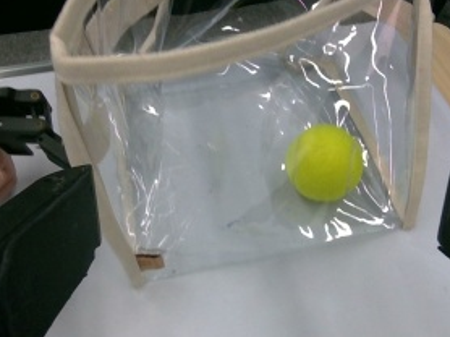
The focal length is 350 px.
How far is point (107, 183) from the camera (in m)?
0.333
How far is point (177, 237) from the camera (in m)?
0.308
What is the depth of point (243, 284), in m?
0.289
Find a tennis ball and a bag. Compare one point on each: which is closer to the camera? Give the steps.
Tennis ball: at (324, 157), depth: about 29.1 cm
Bag: at (195, 89), depth: about 39.2 cm
Comparison: 29.1 < 39.2
Closer to the camera: tennis ball
